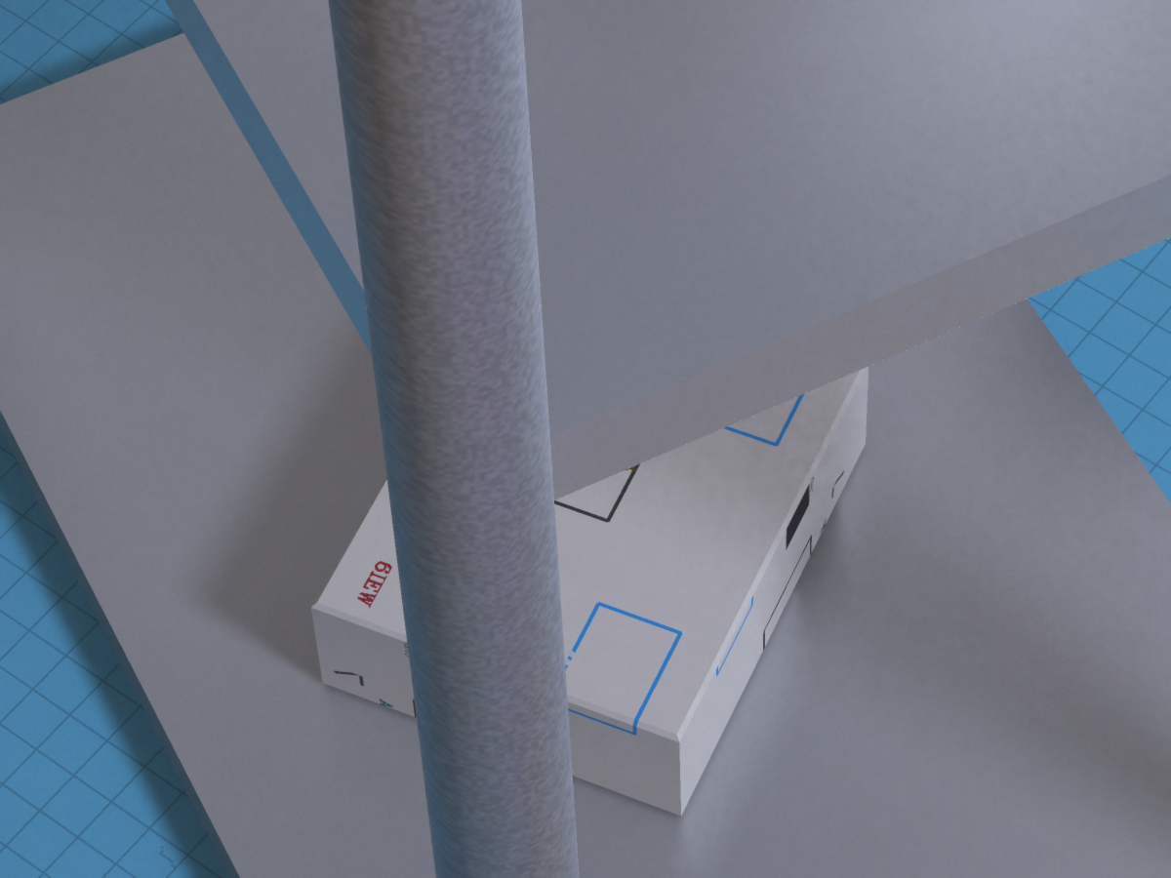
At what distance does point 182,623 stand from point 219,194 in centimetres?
9.5

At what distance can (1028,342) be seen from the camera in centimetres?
76.5

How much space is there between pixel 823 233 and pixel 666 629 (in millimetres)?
279

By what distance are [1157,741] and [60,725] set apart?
0.621 ft

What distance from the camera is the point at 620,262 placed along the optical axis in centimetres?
42.6

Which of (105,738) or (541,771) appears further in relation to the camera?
(105,738)

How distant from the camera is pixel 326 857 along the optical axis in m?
0.709

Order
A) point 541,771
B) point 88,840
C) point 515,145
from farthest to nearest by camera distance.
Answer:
point 88,840 > point 541,771 > point 515,145

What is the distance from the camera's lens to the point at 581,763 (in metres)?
0.710

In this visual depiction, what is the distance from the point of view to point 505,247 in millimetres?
374

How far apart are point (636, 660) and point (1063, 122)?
27.6cm

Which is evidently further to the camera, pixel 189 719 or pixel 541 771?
pixel 189 719

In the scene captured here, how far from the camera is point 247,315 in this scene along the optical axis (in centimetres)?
77.4

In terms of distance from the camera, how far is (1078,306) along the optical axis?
0.783m

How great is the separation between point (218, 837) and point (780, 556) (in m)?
0.106

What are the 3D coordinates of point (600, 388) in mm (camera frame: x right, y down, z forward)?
(1, -5, 417)

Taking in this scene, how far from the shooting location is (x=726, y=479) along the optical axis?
719 millimetres

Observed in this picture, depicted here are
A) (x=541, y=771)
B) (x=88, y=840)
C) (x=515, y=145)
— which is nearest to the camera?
(x=515, y=145)

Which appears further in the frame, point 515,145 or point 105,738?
point 105,738

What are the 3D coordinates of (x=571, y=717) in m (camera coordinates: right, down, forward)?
(-0.002, 0.046, 0.699)

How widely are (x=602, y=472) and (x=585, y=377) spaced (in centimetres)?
1.1

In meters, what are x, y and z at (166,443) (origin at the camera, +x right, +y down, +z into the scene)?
(-0.075, 0.001, 0.758)

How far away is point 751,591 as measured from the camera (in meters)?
0.706
